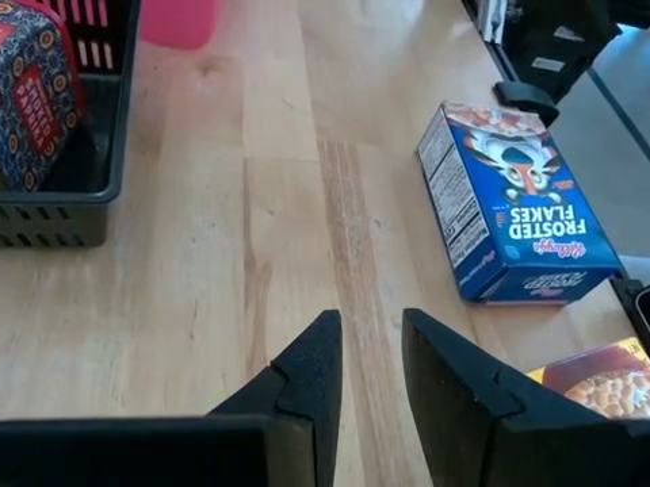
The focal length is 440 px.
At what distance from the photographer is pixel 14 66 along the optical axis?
174mm

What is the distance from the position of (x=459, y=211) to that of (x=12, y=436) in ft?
0.764

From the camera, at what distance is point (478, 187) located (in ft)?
0.763

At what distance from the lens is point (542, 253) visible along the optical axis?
0.712 ft

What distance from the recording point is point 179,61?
29.6cm

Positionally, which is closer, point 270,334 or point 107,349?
point 107,349

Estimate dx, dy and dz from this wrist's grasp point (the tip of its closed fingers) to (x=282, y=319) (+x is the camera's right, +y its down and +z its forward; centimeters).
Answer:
(-3.1, 1.6, 9.9)

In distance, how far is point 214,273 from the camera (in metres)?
0.213

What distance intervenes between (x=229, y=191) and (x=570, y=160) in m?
1.933

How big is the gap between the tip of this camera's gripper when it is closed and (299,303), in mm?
108

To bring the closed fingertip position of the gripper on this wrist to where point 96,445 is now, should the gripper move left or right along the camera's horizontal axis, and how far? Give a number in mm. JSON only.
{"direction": "left", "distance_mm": 30}

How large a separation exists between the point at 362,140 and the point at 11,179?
19.7 centimetres

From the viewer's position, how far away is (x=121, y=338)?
18.5cm

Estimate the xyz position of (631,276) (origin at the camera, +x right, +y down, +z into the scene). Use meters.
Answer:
(0.199, 0.022, 0.280)

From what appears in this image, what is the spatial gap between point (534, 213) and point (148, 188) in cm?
20.4

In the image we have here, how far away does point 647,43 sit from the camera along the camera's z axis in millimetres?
2769

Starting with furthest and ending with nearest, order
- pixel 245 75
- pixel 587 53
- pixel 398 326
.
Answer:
pixel 587 53 > pixel 245 75 > pixel 398 326

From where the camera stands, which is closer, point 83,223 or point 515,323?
point 83,223

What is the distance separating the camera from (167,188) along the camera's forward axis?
234 mm

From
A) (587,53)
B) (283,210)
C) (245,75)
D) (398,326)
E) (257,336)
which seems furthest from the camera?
(587,53)

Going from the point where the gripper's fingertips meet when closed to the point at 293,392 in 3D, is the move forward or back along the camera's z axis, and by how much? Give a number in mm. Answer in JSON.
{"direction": "back", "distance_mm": 44}

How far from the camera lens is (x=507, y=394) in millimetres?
64

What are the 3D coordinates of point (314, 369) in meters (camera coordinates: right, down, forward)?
(-0.002, 0.021, 0.073)

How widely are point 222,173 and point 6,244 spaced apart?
0.108 metres

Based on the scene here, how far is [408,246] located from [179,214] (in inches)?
5.00

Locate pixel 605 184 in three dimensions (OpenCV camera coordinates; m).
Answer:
(1.150, -0.241, 1.773)

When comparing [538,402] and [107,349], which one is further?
[107,349]
